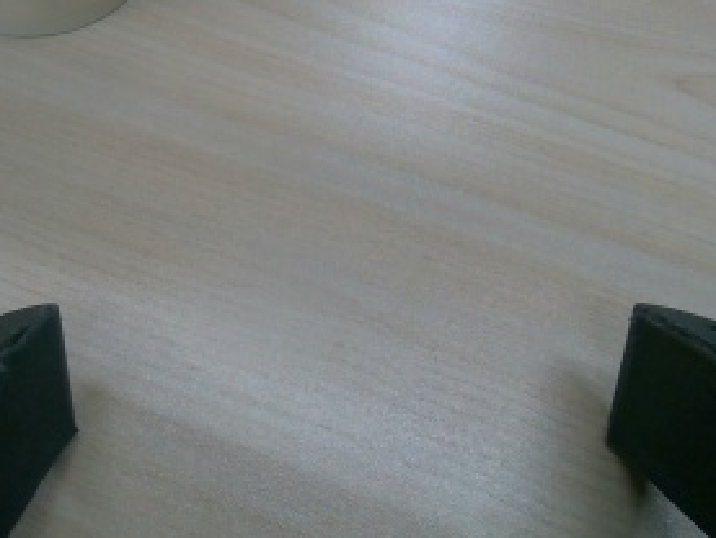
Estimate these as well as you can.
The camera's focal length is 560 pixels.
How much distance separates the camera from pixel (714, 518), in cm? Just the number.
7.4
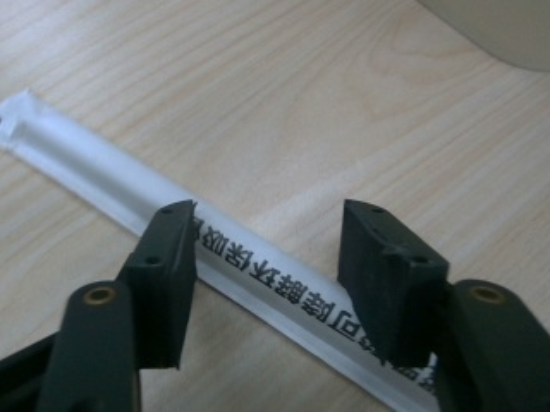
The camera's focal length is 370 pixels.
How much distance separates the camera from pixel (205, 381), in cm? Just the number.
10.1
